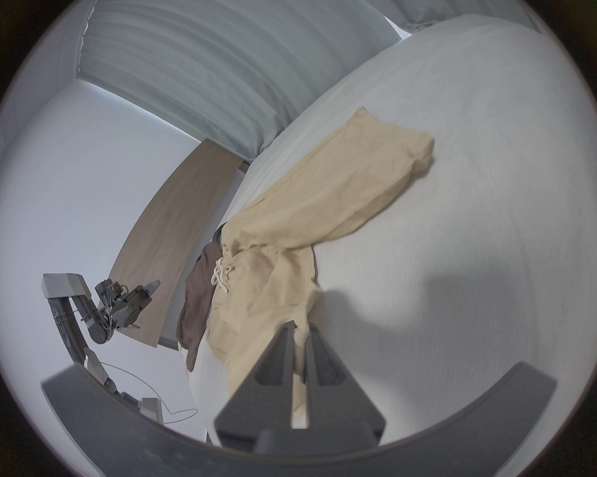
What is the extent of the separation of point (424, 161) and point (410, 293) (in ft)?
0.343

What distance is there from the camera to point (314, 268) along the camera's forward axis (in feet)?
0.560

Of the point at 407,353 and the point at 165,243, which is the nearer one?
the point at 407,353

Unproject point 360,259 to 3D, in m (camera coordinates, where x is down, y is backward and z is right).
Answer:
(0.018, -0.137, 0.056)

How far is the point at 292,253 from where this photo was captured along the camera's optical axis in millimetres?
204

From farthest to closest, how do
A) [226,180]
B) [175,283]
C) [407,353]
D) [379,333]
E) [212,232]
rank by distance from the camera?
[226,180] → [212,232] → [175,283] → [379,333] → [407,353]

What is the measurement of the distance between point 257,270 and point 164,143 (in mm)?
1485

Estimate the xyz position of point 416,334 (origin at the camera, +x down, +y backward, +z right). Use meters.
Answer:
(0.059, -0.077, 0.074)

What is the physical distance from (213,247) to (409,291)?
0.572 m

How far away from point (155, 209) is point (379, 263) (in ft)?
3.888

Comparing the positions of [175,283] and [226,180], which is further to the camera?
[226,180]

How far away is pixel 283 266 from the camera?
0.574 ft

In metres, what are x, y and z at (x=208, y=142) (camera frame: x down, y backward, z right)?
(-0.821, -1.134, -0.752)

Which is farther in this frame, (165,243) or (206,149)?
(206,149)

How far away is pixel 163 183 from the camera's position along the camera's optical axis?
2.935 feet

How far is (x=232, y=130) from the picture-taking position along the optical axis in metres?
1.078

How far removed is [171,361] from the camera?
0.615m

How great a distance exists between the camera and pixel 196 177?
1.015 metres

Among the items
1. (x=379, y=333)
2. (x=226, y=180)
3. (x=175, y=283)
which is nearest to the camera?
(x=379, y=333)

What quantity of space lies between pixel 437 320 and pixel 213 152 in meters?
1.522

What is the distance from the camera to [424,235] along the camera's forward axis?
10.0cm

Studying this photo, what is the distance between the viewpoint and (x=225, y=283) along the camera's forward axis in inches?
13.36

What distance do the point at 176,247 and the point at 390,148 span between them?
108.0cm
